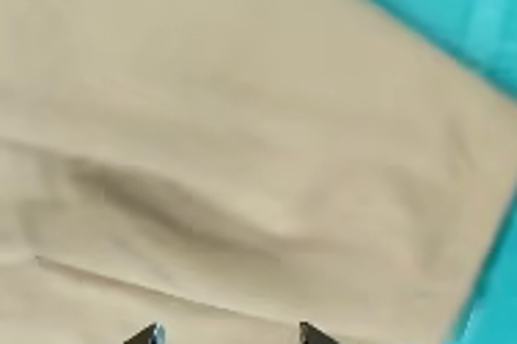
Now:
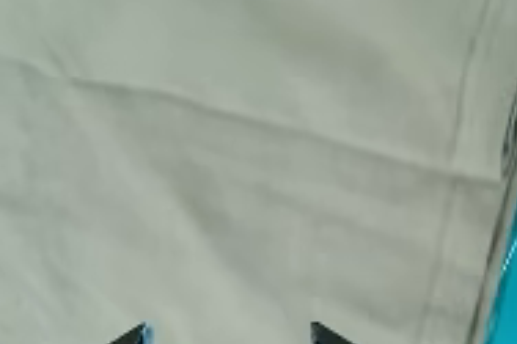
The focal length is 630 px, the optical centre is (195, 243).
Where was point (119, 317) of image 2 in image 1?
out of view
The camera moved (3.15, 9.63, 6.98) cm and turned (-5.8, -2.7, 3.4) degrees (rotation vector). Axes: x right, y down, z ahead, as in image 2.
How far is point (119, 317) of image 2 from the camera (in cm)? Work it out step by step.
In image 1: out of view, so can't triangulate
Depth ~ 36.1 cm
